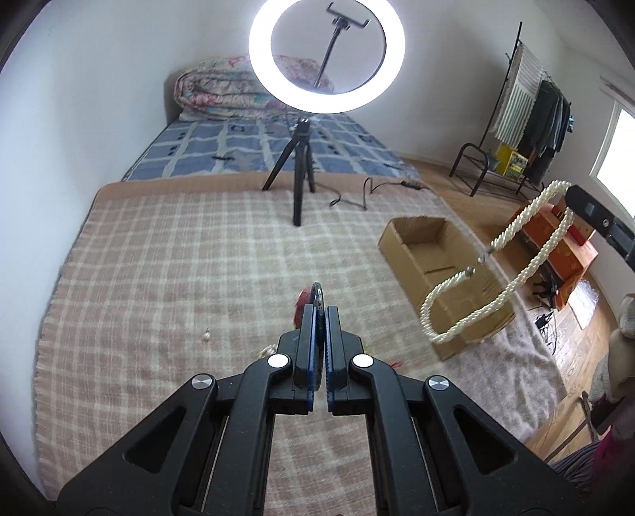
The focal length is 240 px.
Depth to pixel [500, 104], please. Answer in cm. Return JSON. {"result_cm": 126.8}
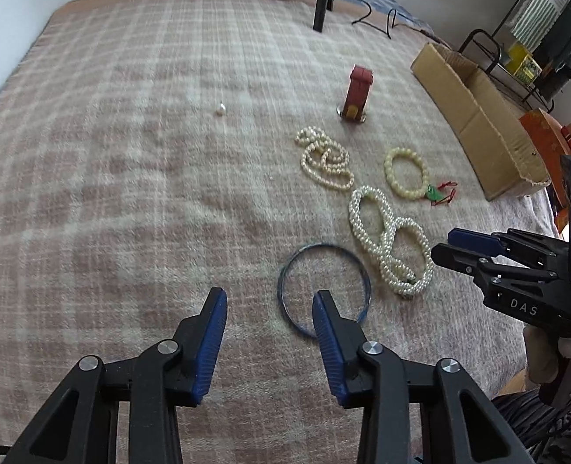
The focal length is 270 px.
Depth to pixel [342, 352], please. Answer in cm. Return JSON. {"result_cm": 7.5}
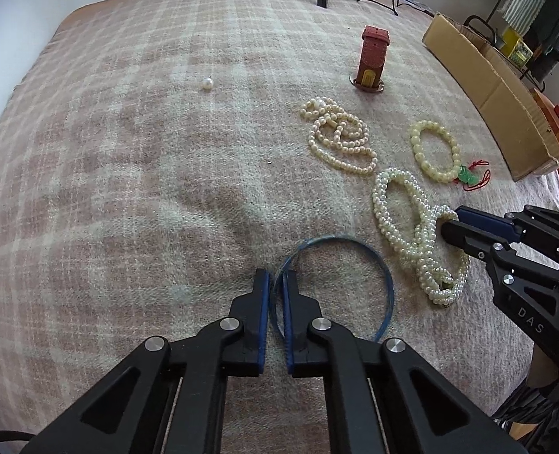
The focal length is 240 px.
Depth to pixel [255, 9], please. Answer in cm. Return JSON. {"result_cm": 20.7}
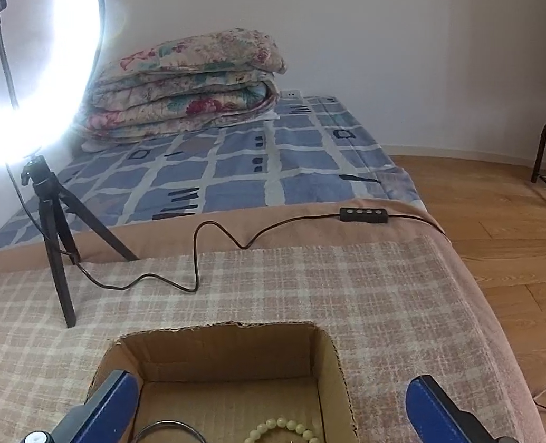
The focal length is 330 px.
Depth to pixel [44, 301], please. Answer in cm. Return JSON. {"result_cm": 36.3}
